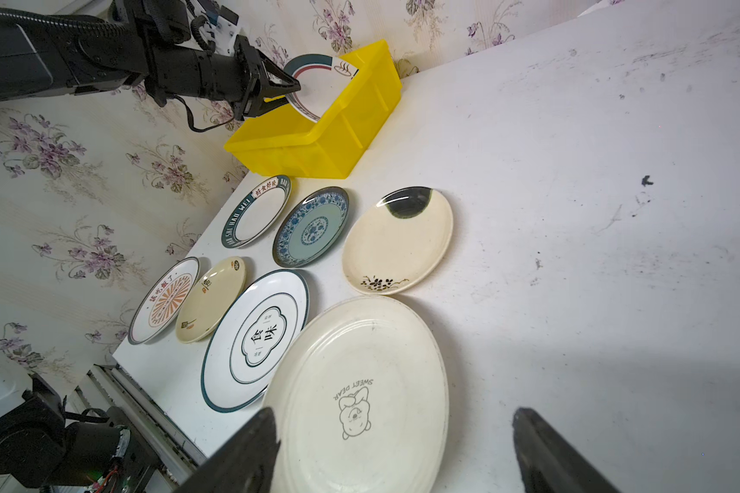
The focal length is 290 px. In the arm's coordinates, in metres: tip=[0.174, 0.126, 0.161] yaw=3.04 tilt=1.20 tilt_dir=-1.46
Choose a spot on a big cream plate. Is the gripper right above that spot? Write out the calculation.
Big cream plate: pixel (362, 358)
Where the gripper would land: (494, 465)
Gap right in the image ≈ -0.115 m
Gap up in the image ≈ 0.092 m
Image right, in the arm's axes = (cos(yaw), sin(yaw)) = (cos(3.04), sin(3.04)) = (-0.995, 0.101)
Image up, in the arm's axes = (-sin(yaw), cos(yaw)) = (-0.101, -0.995)
Move = gap right · image right + gap up · image up = -0.115 · (-0.995, 0.101) + 0.092 · (-0.101, -0.995) = (0.105, -0.103) m
Goal = tip + move = (0.174, 0.126) + (0.105, -0.103) = (0.279, 0.023) m
Distance to move = √(0.105² + (-0.103)²) = 0.147 m
Lined up (within 0.02 m)? 0.147 ≥ 0.02, so no
